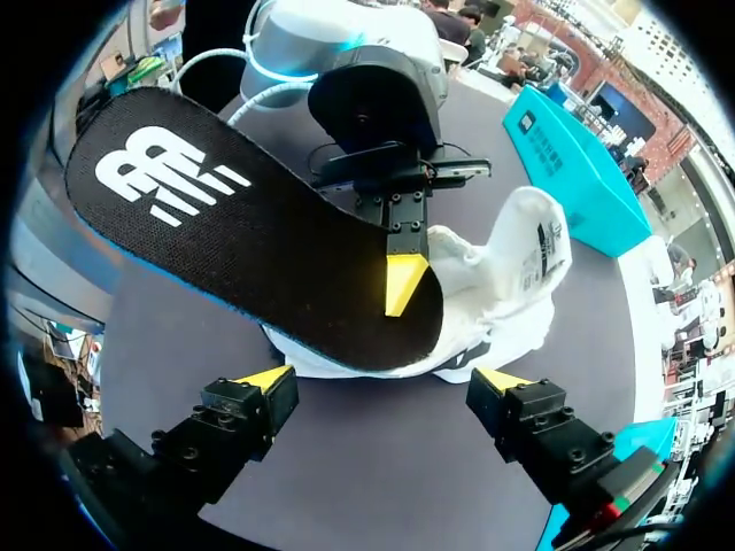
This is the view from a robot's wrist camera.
the surface at <279, 362> vs the surface at <503, 136>, which is further away
Answer in JSON.
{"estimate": "surface at <503, 136>"}
In this picture, how far from the camera is the surface at <407, 162>, in metres? Answer in JSON.
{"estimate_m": 0.142}
what depth is the surface at <372, 201> at
(in metres) Answer in JSON.
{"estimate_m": 0.158}
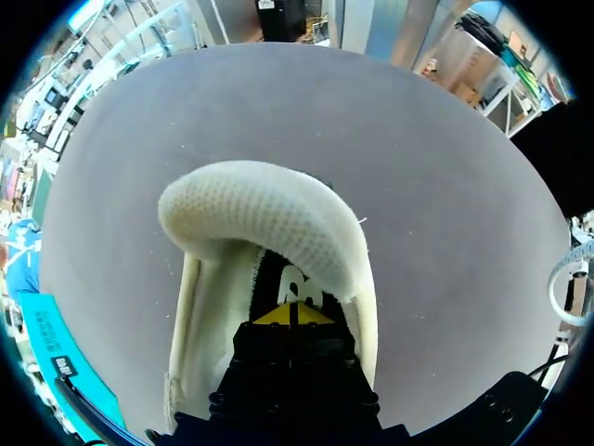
the surface at <448, 216> vs the surface at <168, 85>, which is further away
Answer in JSON.
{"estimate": "surface at <168, 85>"}
In this picture, how far from the camera is the surface at <383, 231>, in metres? Answer in JSON.
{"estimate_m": 0.142}
what depth is the surface at <442, 147> at
(in metres) Answer in JSON.
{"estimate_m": 0.152}
